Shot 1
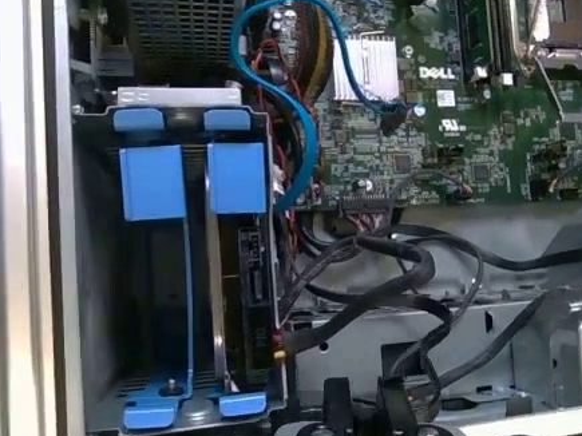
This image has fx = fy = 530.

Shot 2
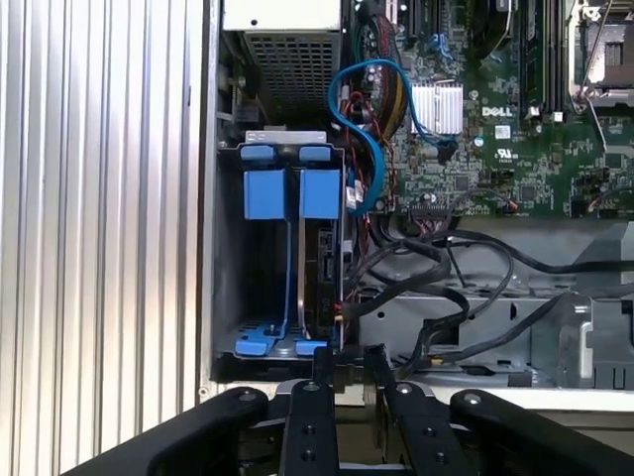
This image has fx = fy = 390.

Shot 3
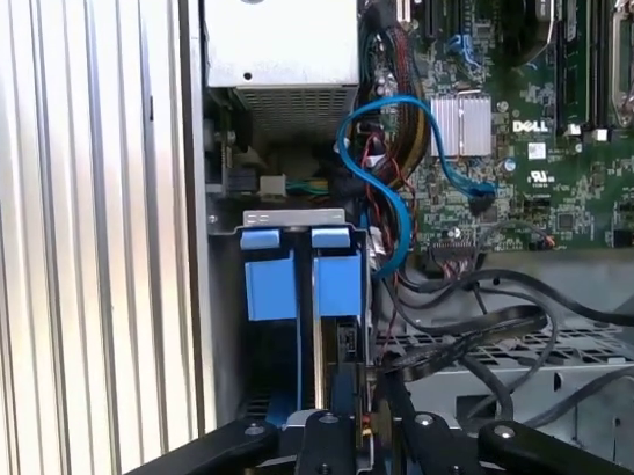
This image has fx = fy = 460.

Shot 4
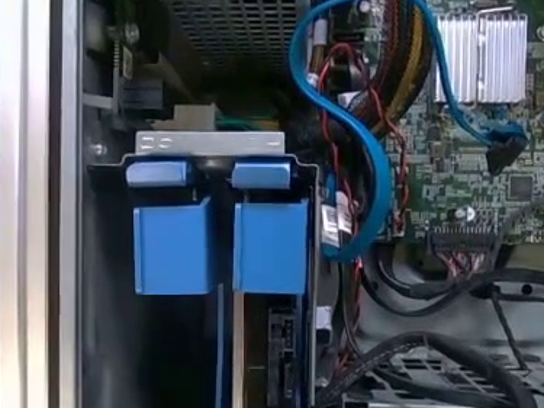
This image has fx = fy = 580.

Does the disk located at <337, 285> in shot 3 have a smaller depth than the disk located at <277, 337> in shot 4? no
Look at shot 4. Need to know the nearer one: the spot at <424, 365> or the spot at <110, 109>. the spot at <110, 109>
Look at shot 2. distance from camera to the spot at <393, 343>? roughly 26.3 cm
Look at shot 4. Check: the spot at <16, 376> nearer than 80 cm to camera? yes
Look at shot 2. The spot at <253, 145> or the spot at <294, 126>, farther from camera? the spot at <294, 126>
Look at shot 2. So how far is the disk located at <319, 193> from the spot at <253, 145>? roughly 4.4 cm
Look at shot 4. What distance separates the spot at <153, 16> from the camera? roughly 20.2 cm
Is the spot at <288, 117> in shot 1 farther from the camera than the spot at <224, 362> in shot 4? yes
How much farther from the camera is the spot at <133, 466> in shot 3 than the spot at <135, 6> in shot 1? 12.1 cm
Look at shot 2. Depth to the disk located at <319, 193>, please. roughly 21.0 cm
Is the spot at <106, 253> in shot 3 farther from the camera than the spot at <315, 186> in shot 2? yes
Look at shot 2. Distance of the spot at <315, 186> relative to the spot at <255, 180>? roughly 3.3 cm
